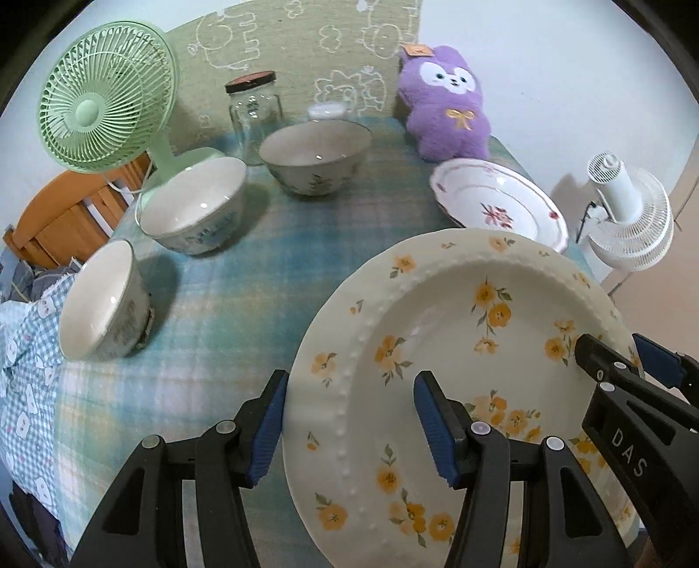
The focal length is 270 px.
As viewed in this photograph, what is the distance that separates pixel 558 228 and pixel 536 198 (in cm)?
5.9

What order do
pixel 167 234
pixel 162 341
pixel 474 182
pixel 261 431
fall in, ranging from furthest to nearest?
1. pixel 474 182
2. pixel 162 341
3. pixel 167 234
4. pixel 261 431

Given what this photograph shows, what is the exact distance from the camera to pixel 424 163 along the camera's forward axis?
34.0cm

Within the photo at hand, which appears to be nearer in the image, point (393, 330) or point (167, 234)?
point (393, 330)

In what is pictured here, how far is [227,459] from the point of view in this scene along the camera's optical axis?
2.41 inches

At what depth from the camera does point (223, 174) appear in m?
0.247

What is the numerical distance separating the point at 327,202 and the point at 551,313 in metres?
0.256

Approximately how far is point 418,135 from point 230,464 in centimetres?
42.1

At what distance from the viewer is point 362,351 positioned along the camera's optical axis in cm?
11.4

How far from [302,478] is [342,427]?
0.027 meters

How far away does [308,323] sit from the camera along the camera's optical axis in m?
0.218

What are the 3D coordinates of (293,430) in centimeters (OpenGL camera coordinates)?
(-2.3, -5.0, -9.7)

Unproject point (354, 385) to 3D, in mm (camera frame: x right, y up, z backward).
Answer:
(1, -33, -108)

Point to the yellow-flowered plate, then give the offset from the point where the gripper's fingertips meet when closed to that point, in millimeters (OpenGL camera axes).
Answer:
[459, 350], offset (57, 11, -4)

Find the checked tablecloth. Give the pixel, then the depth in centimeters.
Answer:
(271, 262), 25.2 centimeters

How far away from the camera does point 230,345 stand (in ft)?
0.687

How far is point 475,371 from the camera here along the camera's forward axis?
5.10 inches

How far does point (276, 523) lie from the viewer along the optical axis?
138 millimetres

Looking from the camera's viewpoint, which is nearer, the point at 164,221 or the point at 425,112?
the point at 164,221
